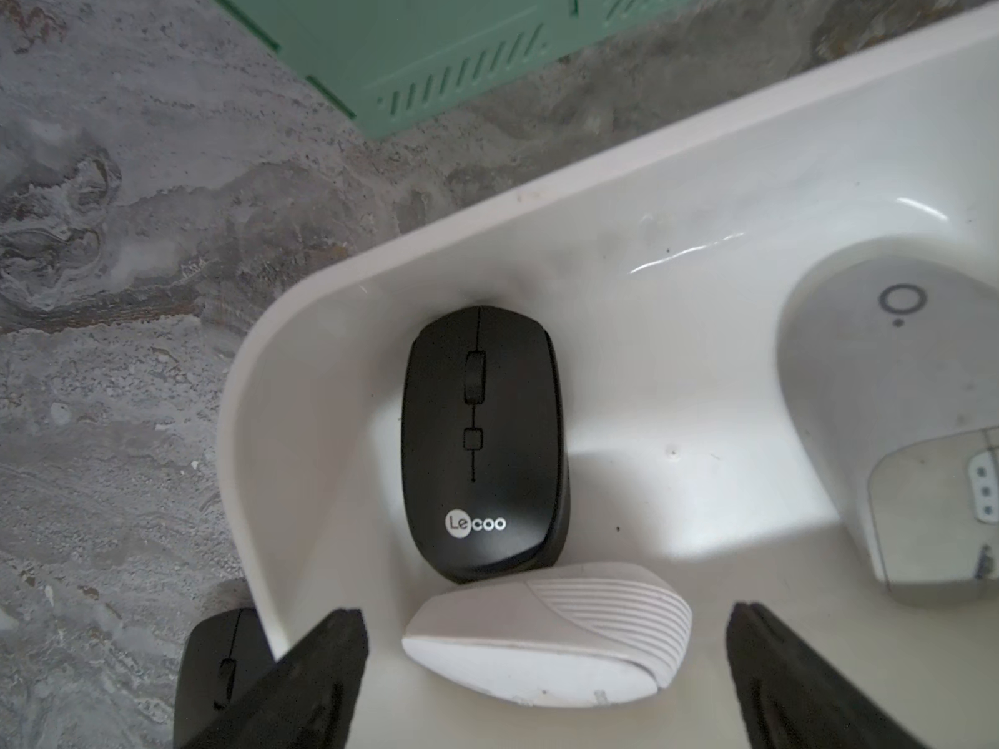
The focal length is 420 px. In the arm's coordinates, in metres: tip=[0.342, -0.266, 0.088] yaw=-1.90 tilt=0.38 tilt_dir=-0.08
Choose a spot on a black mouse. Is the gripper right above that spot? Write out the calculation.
Black mouse: pixel (484, 432)
Spot straight below the gripper: (559, 532)
Gap right in the picture: about -0.025 m
Gap up in the picture: about 0.030 m
Picture right, in the arm's axes = (cos(yaw), sin(yaw)) = (cos(-1.90), sin(-1.90)) = (-0.323, -0.946)
Picture up, in the arm's axes = (-sin(yaw), cos(yaw)) = (0.946, -0.323)
Move = gap right * picture right + gap up * picture up = -0.025 * (-0.323, -0.946) + 0.030 * (0.946, -0.323) = (0.036, 0.014) m
Goal = tip + move = (0.342, -0.266) + (0.036, 0.014) = (0.378, -0.252) m
Distance to move = sqrt(0.036^2 + 0.014^2) = 0.039 m
Lined up (within 0.02 m)? 0.039 >= 0.02, so no
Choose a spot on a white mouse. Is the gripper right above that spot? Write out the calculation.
White mouse: pixel (941, 404)
Spot straight below the gripper: (559, 532)
Gap right in the picture: about 0.104 m
Gap up in the picture: about 0.043 m
Picture right, in the arm's axes = (cos(yaw), sin(yaw)) = (cos(-1.90), sin(-1.90)) = (-0.323, -0.946)
Picture up, in the arm's axes = (-sin(yaw), cos(yaw)) = (0.946, -0.323)
Move = gap right * picture right + gap up * picture up = 0.104 * (-0.323, -0.946) + 0.043 * (0.946, -0.323) = (0.007, -0.112) m
Goal = tip + move = (0.342, -0.266) + (0.007, -0.112) = (0.349, -0.378) m
Distance to move = sqrt(0.007^2 + (-0.112)^2) = 0.112 m
Lined up (within 0.02 m)? 0.112 >= 0.02, so no
